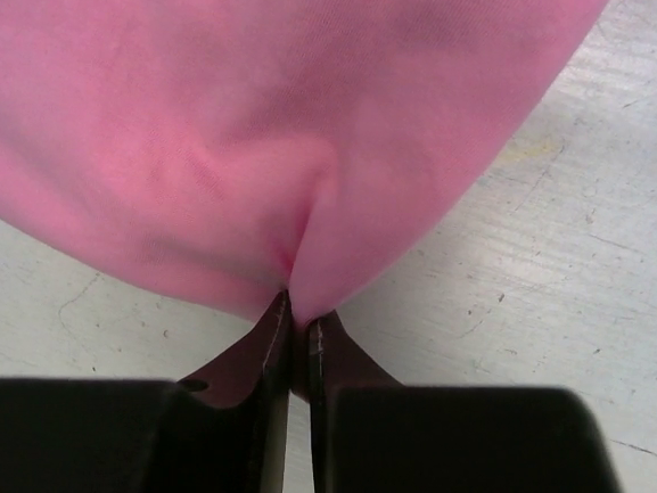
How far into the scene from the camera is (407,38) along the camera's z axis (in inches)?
4.48

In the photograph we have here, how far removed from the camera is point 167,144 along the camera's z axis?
0.132m

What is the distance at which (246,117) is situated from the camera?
0.409 feet

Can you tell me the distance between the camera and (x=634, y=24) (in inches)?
4.32

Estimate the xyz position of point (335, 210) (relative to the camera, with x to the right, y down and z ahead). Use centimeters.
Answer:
(0.2, -1.0, 12.9)

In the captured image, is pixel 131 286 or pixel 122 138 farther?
pixel 131 286

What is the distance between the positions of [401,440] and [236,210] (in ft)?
0.353

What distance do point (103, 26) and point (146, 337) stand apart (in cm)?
10.7

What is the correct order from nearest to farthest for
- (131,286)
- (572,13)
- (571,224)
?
(572,13), (571,224), (131,286)

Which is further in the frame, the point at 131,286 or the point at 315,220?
the point at 131,286

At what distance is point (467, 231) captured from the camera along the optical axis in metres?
0.134

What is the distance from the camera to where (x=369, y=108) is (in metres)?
0.121

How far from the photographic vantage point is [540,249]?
0.132 meters

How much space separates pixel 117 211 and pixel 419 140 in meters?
0.094

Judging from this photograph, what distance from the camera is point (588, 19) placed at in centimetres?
10.9

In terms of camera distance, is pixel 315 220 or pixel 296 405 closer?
pixel 315 220

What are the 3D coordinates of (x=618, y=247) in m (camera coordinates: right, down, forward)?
(0.083, 0.000, 0.128)

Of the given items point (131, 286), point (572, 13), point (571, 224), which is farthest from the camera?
point (131, 286)

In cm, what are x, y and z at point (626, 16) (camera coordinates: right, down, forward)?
(7.3, -5.6, 10.9)

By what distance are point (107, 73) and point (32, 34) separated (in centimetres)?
2.5

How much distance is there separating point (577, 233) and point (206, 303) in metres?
0.119

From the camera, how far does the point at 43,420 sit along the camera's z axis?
0.032 m

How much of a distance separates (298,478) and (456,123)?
0.493 feet
